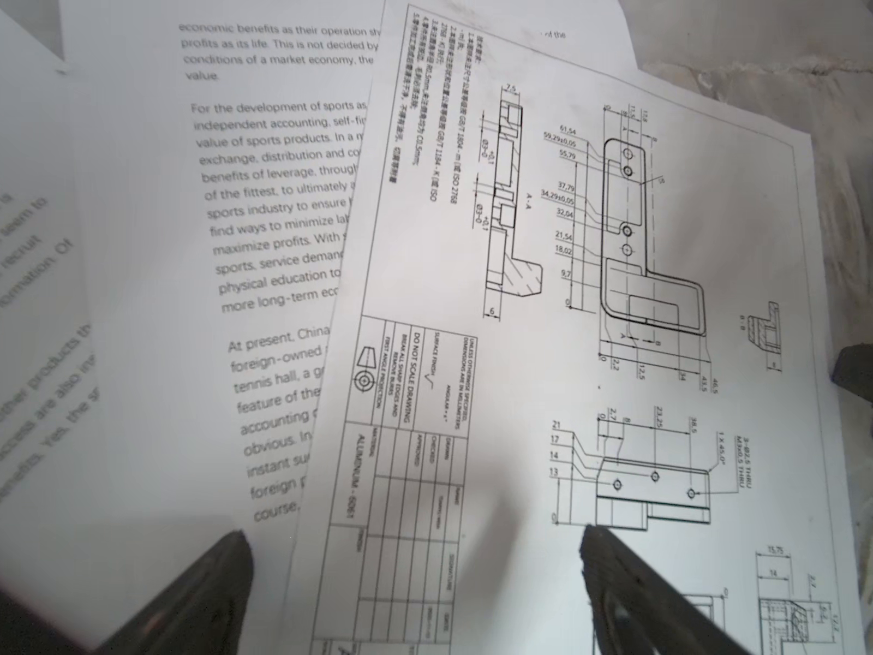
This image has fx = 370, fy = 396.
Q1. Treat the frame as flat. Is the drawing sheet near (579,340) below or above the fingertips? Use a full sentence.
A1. The drawing sheet near (579,340) appears above the fingertips in the frame.

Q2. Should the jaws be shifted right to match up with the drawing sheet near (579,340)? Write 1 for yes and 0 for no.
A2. 1

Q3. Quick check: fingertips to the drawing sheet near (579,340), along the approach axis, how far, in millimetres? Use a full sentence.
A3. In the pointing direction, the distance still to close between the jaws and the drawing sheet near (579,340) is 55mm.

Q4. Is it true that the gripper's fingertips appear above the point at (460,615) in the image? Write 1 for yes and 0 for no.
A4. 1.

